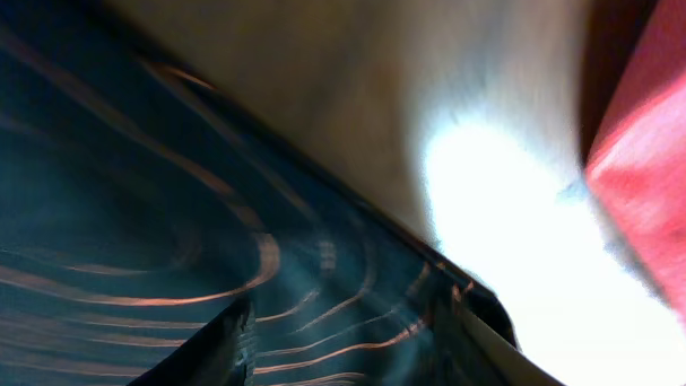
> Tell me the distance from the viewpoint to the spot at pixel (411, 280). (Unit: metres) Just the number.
0.098
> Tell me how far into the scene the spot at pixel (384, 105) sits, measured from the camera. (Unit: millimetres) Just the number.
73
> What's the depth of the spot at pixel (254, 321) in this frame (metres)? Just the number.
0.104
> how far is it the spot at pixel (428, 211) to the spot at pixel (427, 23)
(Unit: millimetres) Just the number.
41
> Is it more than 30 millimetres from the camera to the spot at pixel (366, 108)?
Yes
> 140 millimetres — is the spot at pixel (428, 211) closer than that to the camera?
Yes
